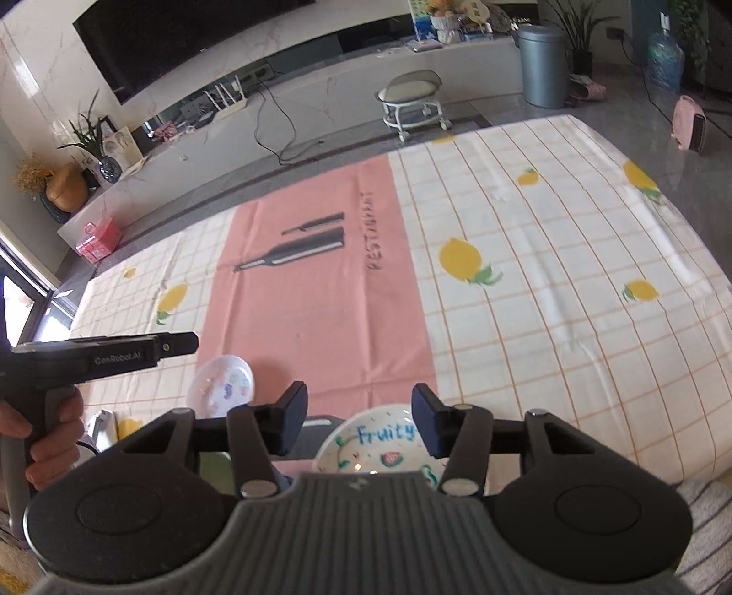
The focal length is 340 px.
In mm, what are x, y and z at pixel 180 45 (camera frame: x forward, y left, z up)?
(1152, 904, 1316)

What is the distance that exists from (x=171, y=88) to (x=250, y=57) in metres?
0.488

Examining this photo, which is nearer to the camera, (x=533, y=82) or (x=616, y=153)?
(x=616, y=153)

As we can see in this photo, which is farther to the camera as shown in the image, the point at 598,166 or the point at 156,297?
the point at 156,297

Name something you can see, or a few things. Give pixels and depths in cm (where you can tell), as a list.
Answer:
- white plate (379,444): 27.2 cm
- striped towel (704,513)

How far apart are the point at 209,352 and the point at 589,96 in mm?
1869

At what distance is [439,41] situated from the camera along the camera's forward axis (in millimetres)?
1274

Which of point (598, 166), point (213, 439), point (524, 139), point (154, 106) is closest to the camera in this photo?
point (213, 439)

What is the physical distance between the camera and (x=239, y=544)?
0.040 metres

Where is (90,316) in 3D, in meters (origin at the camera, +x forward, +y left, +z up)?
(0.582, 0.594, -0.019)

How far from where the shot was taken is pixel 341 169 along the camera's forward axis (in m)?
0.572

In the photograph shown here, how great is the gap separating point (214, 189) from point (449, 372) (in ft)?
5.595

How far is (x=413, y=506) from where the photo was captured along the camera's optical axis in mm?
51

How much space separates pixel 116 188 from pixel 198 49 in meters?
0.952

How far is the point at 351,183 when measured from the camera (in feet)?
1.730

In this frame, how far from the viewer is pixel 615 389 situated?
242mm

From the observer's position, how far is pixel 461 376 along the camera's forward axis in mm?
301

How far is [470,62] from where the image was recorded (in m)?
1.255
